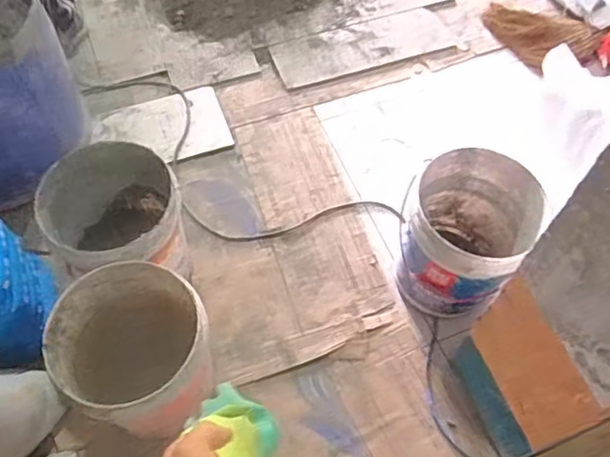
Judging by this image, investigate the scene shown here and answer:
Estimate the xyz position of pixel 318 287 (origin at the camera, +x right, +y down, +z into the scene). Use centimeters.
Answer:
(3.4, 15.3, 152.1)

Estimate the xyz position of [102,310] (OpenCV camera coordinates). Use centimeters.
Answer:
(-42.2, 17.2, 121.2)

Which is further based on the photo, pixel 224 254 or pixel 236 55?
pixel 236 55

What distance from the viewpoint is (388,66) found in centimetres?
192.0

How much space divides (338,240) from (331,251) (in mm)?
36

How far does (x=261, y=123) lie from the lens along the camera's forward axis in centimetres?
178.6

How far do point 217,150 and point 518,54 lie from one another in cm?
100.8

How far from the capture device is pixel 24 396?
1208 mm

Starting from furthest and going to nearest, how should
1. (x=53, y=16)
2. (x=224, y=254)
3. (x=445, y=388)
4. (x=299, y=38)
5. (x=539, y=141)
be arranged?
(x=299, y=38)
(x=53, y=16)
(x=224, y=254)
(x=445, y=388)
(x=539, y=141)

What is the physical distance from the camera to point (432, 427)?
133.3cm

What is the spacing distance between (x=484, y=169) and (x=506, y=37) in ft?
2.530

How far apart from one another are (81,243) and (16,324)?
269mm

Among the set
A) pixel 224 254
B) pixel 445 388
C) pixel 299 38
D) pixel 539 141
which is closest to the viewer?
pixel 539 141

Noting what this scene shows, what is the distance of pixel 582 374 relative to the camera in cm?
90.3

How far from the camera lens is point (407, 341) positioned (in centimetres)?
143.9

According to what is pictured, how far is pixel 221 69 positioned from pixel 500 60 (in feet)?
2.934

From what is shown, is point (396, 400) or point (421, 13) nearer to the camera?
point (396, 400)

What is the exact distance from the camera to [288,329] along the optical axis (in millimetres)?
1462

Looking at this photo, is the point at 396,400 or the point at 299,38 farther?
the point at 299,38

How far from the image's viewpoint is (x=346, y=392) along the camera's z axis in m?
1.380

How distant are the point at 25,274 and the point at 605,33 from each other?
1.866m

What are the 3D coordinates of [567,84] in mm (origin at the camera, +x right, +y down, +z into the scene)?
(497, -272, 1101)

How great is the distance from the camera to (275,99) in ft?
6.015
